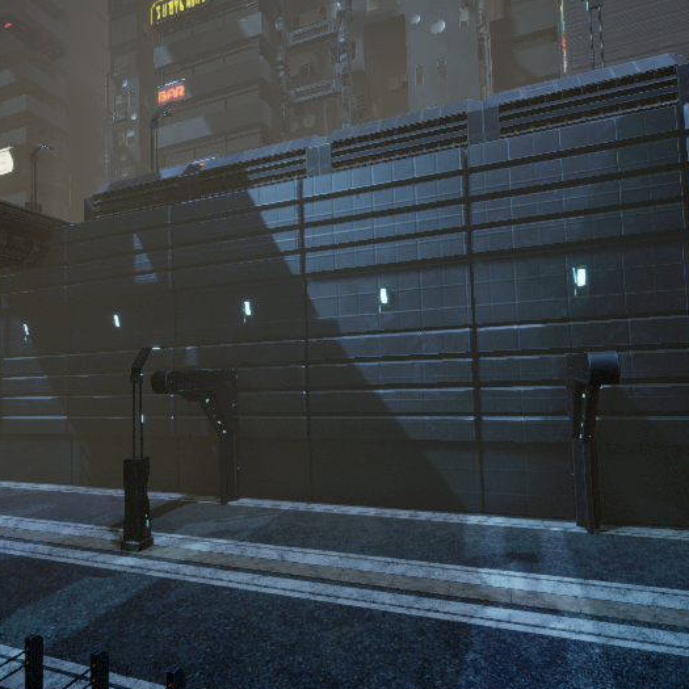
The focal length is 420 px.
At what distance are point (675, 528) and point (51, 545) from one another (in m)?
17.8

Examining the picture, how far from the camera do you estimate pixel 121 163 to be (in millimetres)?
34305

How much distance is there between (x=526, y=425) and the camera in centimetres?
1258

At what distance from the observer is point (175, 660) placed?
23.4 feet

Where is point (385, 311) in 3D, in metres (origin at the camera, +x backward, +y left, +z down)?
(-14.57, -1.45, -1.14)

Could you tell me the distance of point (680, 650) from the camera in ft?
21.5

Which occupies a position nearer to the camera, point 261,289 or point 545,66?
point 261,289

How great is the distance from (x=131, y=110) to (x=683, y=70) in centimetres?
3622

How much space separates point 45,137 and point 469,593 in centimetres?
5075

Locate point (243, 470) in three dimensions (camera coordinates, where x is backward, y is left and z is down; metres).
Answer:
(-16.36, 3.86, 4.87)

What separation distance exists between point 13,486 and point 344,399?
16613 mm

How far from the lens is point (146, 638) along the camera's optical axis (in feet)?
25.6

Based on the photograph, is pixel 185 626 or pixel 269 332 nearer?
pixel 185 626

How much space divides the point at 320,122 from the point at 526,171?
21.0m

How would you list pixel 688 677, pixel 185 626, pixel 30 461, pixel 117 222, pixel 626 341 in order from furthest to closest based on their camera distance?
pixel 30 461 > pixel 117 222 > pixel 626 341 > pixel 185 626 > pixel 688 677

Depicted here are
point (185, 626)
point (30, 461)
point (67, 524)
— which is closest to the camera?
point (185, 626)

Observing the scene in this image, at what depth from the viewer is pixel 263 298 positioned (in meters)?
16.4

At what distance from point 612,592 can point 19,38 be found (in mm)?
53424

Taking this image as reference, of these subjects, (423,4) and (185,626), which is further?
(423,4)

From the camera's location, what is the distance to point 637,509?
38.1ft

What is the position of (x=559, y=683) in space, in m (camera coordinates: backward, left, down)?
(-6.05, -3.21, 5.03)

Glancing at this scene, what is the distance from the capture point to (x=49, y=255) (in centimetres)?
2041

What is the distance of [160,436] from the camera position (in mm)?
17674
